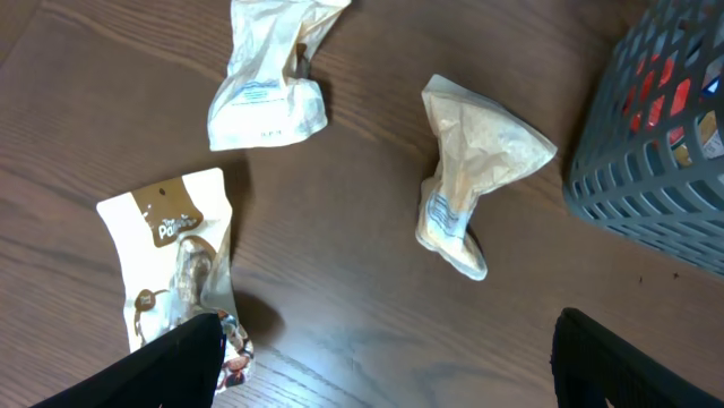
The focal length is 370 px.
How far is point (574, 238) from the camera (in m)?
0.396
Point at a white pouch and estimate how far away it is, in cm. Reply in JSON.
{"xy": [267, 105], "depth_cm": 36.8}
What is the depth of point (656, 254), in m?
0.392
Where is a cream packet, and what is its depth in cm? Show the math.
Position in the image: (496, 151)
Opposite edges: (421, 241), (498, 105)
Apparent span = sqrt((498 - 421)^2 + (241 - 105)^2) = 156 px
Actual span: about 16.9 cm
Distance = focal length * actual span / apparent span = 370 * 16.9 / 156 = 40.1 cm
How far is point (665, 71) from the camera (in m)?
0.261
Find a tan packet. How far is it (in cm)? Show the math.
Position in the image: (166, 220)
Opposite edges: (126, 301), (228, 277)
Apparent span = sqrt((228 - 126)^2 + (301 - 277)^2) = 105 px
Actual span: about 11.0 cm
Distance = focal length * actual span / apparent span = 370 * 11.0 / 105 = 38.8 cm
